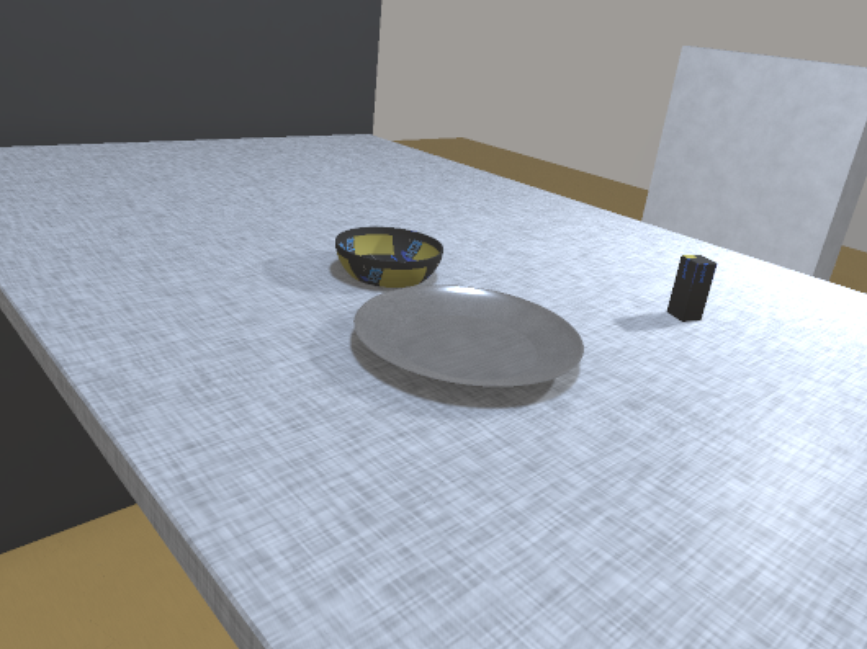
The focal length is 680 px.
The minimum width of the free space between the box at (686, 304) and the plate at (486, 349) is 6 in.
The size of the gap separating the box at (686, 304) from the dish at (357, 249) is 10 in.
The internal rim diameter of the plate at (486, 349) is 8 in.
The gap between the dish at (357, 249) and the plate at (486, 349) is 1 in.
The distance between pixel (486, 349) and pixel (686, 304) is 10 in.
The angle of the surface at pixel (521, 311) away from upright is 65°.
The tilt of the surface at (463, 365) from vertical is 90°.
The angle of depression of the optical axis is 25°.
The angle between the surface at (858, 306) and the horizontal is 0°.
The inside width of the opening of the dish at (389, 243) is 5 in.
